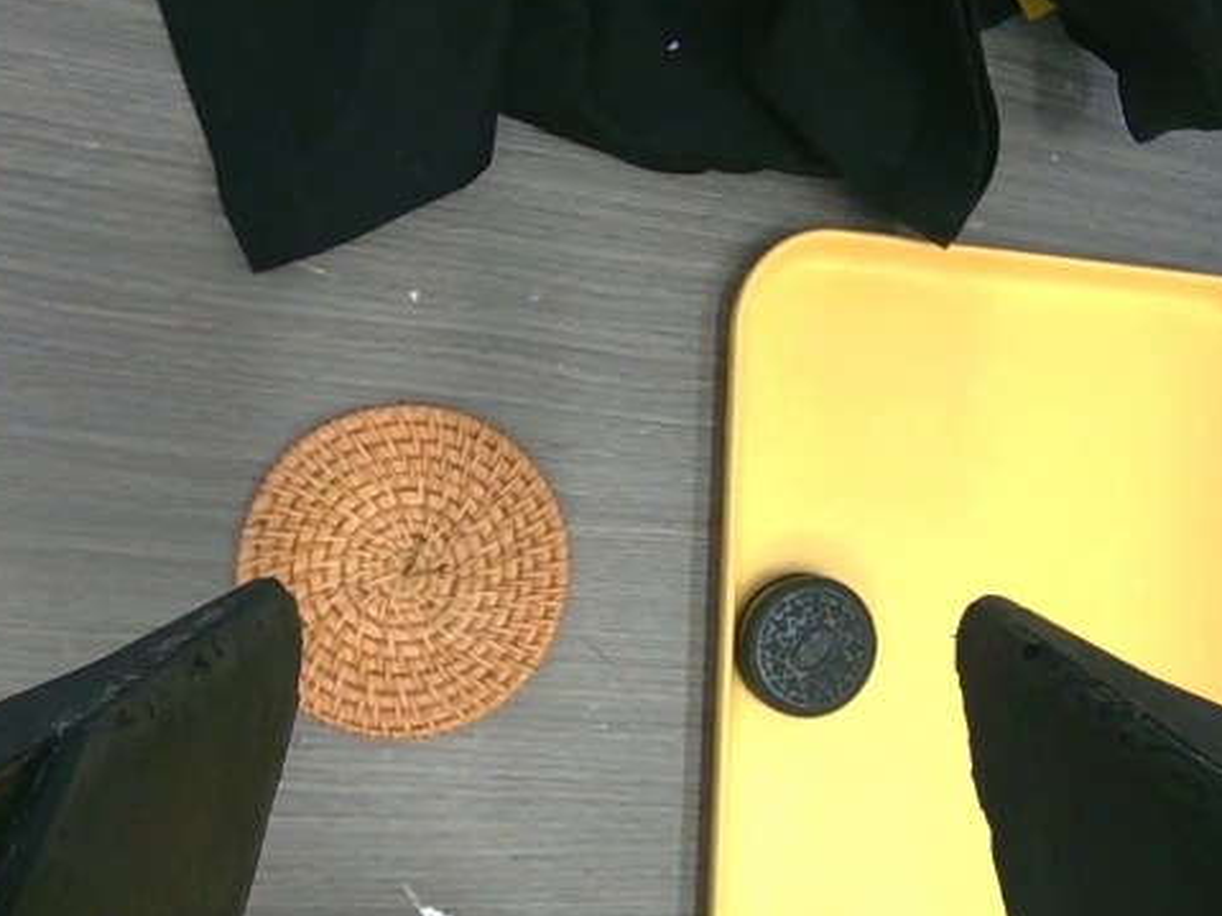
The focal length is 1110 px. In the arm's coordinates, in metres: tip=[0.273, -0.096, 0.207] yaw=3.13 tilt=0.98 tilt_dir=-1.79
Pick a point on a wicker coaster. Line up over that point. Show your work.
Wicker coaster: at (404, 529)
Spot straight below the gripper: (447, 592)
Offset right in the picture ~ -0.013 m
Offset up in the picture ~ 0.018 m
Picture right, in the arm's axes = (cos(yaw), sin(yaw)) = (cos(3.13), sin(3.13)) = (-1.000, 0.012)
Picture up, in the arm's axes = (-sin(yaw), cos(yaw)) = (-0.012, -1.000)
Move = offset right * picture right + offset up * picture up = -0.013 * (-1.000, 0.012) + 0.018 * (-0.012, -1.000) = (0.013, -0.018) m
New position = tip + move = (0.273, -0.096) + (0.013, -0.018) = (0.286, -0.114) m
Distance to move = sqrt(0.013**2 + (-0.018)**2) = 0.022 m
Lined up before the move (within 0.02 m)? 0.022 >= 0.02, so no
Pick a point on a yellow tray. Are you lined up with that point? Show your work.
Yellow tray: at (1003, 424)
Spot straight below the gripper: (447, 592)
Offset right in the picture ~ 0.190 m
Offset up in the picture ~ 0.056 m
Picture right, in the arm's axes = (cos(yaw), sin(yaw)) = (cos(3.13), sin(3.13)) = (-1.000, 0.012)
Picture up, in the arm's axes = (-sin(yaw), cos(yaw)) = (-0.012, -1.000)
Move = offset right * picture right + offset up * picture up = 0.190 * (-1.000, 0.012) + 0.056 * (-0.012, -1.000) = (-0.191, -0.054) m
New position = tip + move = (0.273, -0.096) + (-0.191, -0.054) = (0.082, -0.150) m
Distance to move = sqrt((-0.191)**2 + (-0.054)**2) = 0.198 m
Lined up (within 0.02 m)? 0.198 >= 0.02, so no
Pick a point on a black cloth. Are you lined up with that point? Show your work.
Black cloth: at (718, 16)
Spot straight below the gripper: (447, 592)
Offset right in the picture ~ 0.075 m
Offset up in the picture ~ 0.174 m
Picture right, in the arm's axes = (cos(yaw), sin(yaw)) = (cos(3.13), sin(3.13)) = (-1.000, 0.012)
Picture up, in the arm's axes = (-sin(yaw), cos(yaw)) = (-0.012, -1.000)
Move = offset right * picture right + offset up * picture up = 0.075 * (-1.000, 0.012) + 0.174 * (-0.012, -1.000) = (-0.077, -0.173) m
New position = tip + move = (0.273, -0.096) + (-0.077, -0.173) = (0.196, -0.269) m
Distance to move = sqrt((-0.077)**2 + (-0.173)**2) = 0.189 m
Lined up (within 0.02 m)? 0.189 >= 0.02, so no
